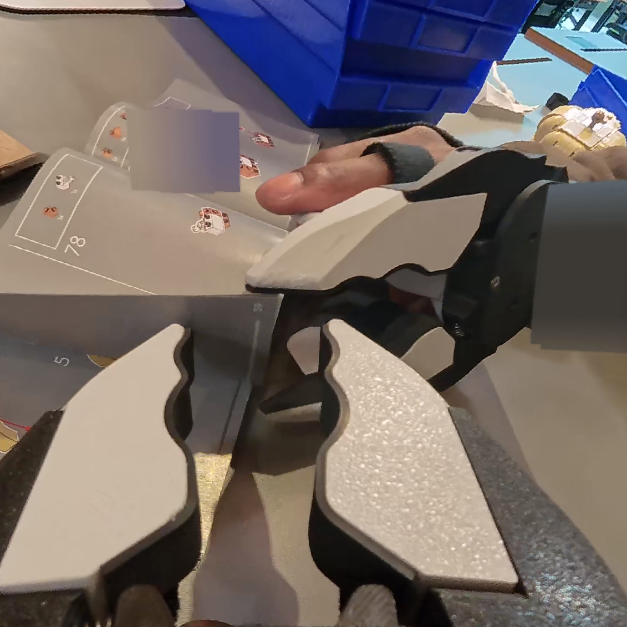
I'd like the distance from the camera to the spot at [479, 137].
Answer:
57.6 cm
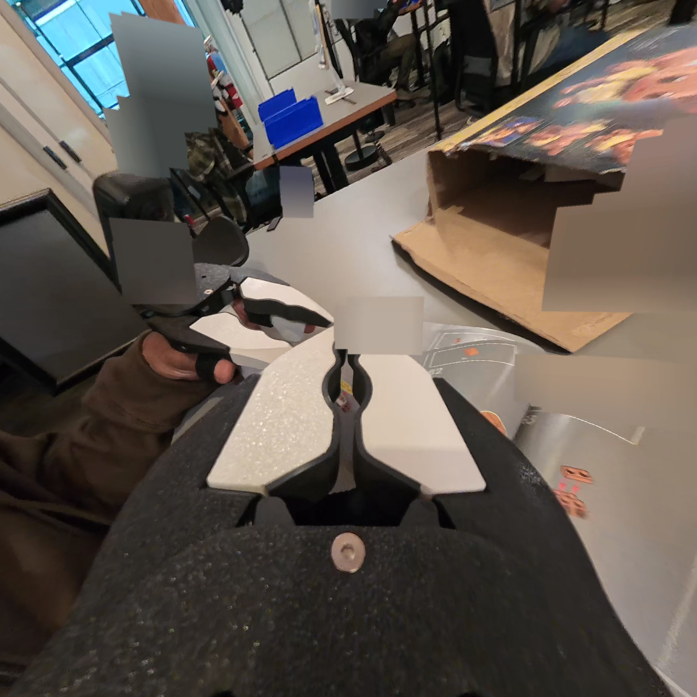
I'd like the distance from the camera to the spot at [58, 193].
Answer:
231.1 cm
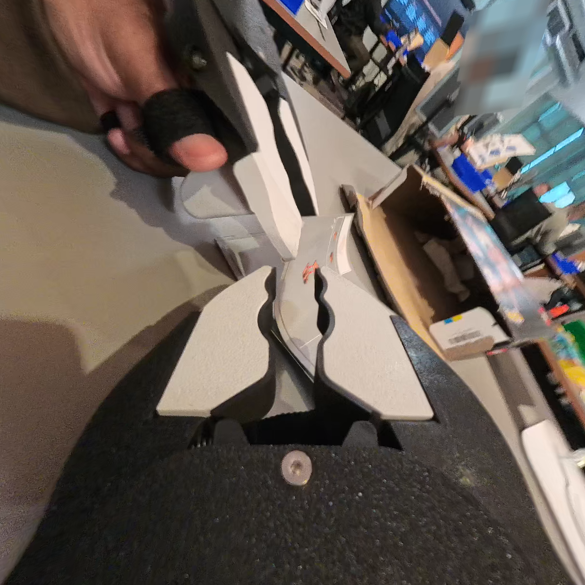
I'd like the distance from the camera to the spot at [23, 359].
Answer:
11.0 cm
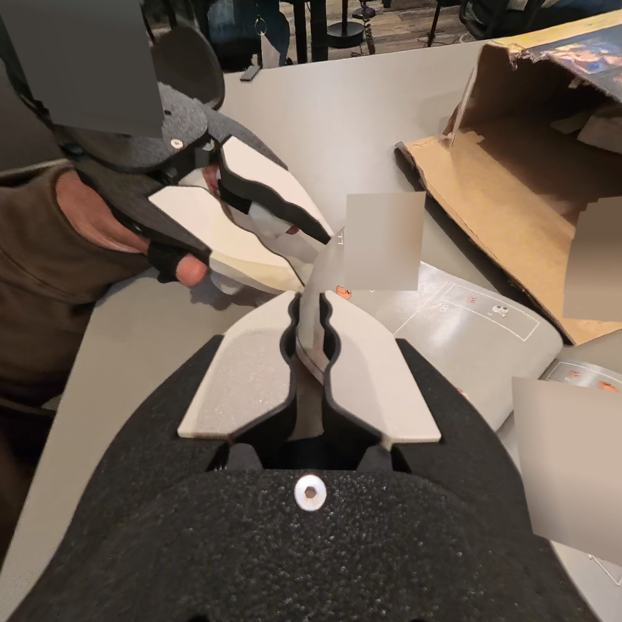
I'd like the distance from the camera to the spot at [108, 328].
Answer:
21.3 cm
